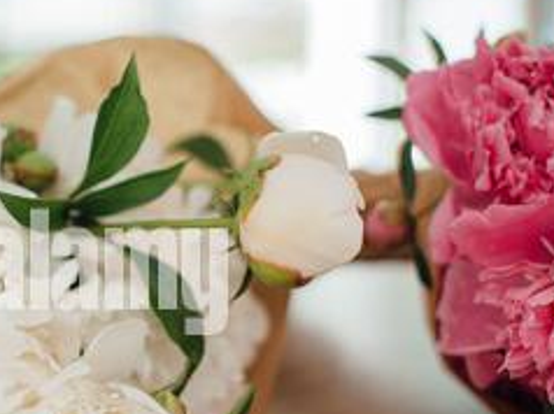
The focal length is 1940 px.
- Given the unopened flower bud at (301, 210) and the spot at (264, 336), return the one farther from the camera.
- The spot at (264, 336) is further away.
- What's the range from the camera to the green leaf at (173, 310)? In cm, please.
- Its depth is about 99.0 centimeters.
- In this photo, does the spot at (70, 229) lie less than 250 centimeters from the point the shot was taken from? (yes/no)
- Yes
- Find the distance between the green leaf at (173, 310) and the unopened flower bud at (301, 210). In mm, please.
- Looks like 112 millimeters.
